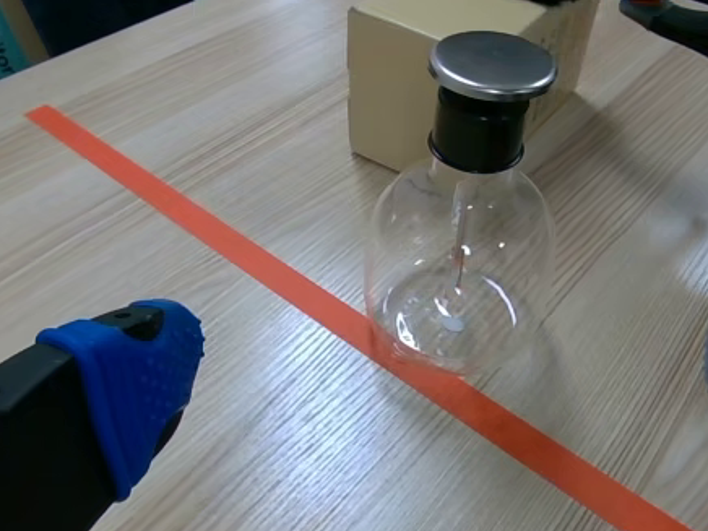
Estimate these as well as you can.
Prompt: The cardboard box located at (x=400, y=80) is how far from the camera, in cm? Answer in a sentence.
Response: The cardboard box located at (x=400, y=80) lies at roughly 39.1cm from the camera.

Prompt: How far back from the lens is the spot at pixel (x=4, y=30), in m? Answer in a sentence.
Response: From the lens, the spot at pixel (x=4, y=30) is about 0.589m away.

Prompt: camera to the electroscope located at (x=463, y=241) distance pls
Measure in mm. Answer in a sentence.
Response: The camera is separated from the electroscope located at (x=463, y=241) by 279mm.

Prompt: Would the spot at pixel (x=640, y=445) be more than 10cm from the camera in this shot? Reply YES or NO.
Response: YES.

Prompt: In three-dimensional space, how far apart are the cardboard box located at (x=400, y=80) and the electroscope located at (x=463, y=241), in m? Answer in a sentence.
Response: Taking depth into account, the cardboard box located at (x=400, y=80) and the electroscope located at (x=463, y=241) are 0.152m apart.

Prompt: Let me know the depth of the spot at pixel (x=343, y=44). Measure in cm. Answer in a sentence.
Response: The spot at pixel (x=343, y=44) lies at roughly 56.1cm from the camera.

